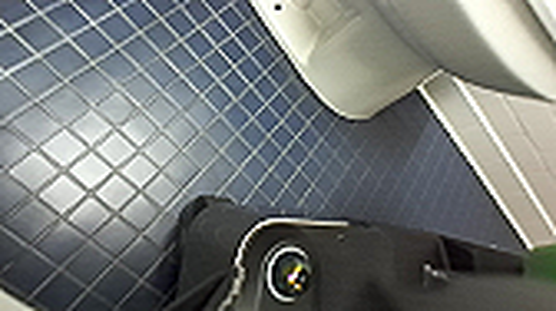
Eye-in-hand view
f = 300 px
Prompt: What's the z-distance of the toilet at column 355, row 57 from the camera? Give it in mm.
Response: roughly 631 mm

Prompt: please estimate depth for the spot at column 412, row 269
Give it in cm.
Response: roughly 50.0 cm

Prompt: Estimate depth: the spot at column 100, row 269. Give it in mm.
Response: roughly 475 mm

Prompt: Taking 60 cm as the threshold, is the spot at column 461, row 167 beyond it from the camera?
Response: yes

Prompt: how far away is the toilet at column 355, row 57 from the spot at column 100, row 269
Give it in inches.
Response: roughly 24.5 in

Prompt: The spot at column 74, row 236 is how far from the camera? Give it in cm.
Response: roughly 46.4 cm

